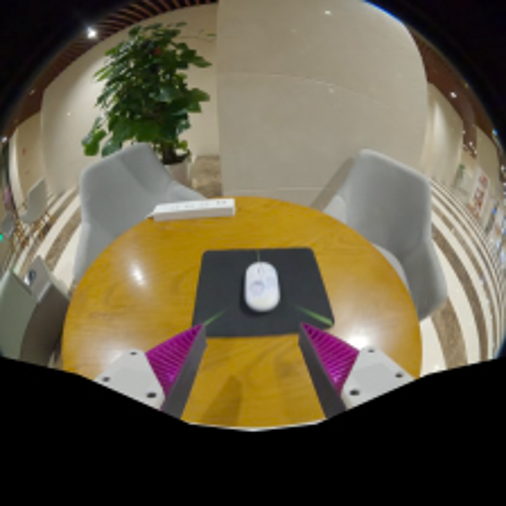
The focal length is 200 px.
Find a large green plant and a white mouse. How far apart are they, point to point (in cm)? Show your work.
Large green plant: at (141, 102), depth ≈ 92.0 cm
White mouse: at (260, 283), depth ≈ 34.7 cm
Offset across the image ≈ 141.1 cm
Depth offset = 92.0 - 34.7 = 57.3 cm
Total distance = sqrt(offset across the image^2 + depth offset^2) = sqrt(141.1^2 + 57.3^2) = 152.3 cm
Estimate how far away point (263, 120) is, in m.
0.750
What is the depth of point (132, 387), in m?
0.061
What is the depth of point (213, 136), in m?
2.943
